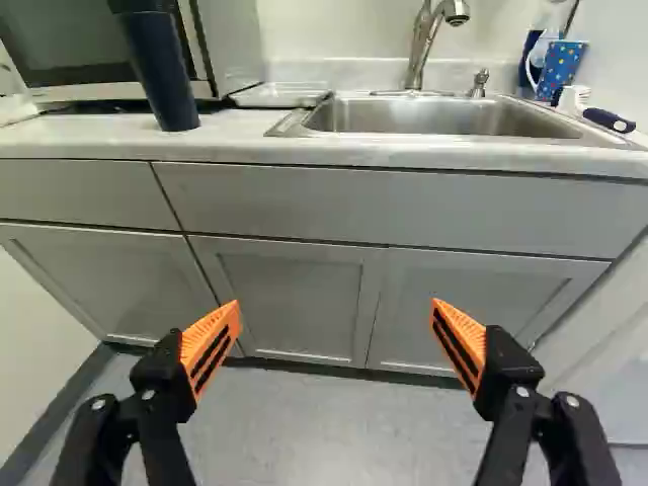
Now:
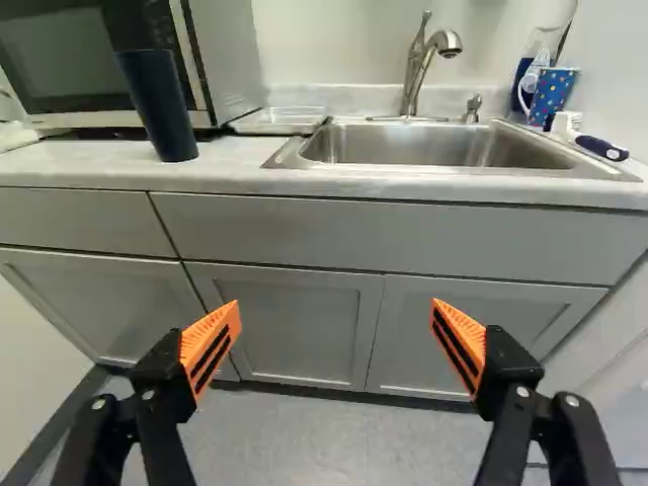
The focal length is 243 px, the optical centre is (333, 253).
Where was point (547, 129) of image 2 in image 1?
[554, 103]
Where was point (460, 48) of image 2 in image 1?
[467, 15]
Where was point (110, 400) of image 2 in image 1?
on the gripper
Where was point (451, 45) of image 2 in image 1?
[458, 11]
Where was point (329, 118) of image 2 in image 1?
[332, 93]
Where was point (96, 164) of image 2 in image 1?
[98, 134]
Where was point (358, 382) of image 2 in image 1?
[359, 358]
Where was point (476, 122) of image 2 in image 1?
[482, 97]
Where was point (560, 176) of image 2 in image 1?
[567, 144]
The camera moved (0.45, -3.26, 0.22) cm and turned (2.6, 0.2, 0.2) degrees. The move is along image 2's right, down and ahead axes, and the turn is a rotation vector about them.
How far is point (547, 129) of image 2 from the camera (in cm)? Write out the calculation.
Match in image 1: (554, 103)
Lens distortion: too large to triangulate
Depth by eye ≈ 65.0 cm
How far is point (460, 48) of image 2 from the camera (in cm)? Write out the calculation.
Match in image 1: (467, 15)
Lens distortion: too large to triangulate
Depth by eye ≈ 50.5 cm
